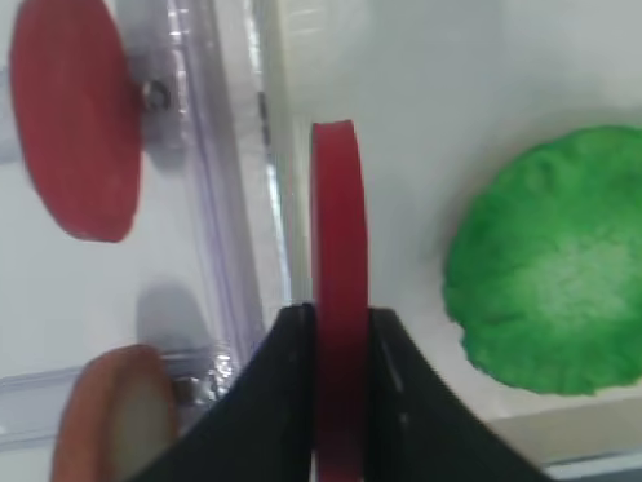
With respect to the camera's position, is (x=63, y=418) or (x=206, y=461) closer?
(x=206, y=461)

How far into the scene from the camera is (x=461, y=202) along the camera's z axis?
0.256 metres

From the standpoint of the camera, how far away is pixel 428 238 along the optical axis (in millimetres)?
262

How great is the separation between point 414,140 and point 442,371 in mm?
110

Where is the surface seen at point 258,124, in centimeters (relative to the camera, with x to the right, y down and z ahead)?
(-2.4, -4.4, 23.8)

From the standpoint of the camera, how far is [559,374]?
0.885 ft

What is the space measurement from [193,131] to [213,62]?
0.027 m

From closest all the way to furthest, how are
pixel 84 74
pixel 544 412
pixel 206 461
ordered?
pixel 206 461 < pixel 84 74 < pixel 544 412

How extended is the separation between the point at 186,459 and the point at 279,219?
0.183 m

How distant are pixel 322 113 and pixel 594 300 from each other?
132mm

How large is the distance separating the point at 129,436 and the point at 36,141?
114mm

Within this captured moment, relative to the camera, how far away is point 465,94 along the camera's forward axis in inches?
9.31

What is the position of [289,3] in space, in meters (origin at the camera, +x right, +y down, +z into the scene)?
(-0.011, -0.085, 0.221)

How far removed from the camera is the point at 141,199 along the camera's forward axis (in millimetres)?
250

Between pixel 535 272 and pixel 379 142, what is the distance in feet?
0.261

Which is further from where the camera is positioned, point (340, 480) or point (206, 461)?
point (340, 480)

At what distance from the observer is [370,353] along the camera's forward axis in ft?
0.332

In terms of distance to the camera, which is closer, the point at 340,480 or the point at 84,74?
the point at 340,480

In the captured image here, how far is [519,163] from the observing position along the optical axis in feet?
0.751

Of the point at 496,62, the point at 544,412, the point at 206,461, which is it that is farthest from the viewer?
the point at 544,412

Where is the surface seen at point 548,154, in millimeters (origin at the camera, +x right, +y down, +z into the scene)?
(83, -31, 227)

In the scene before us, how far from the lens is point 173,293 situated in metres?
0.267

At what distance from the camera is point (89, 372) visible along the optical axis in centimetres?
22.0
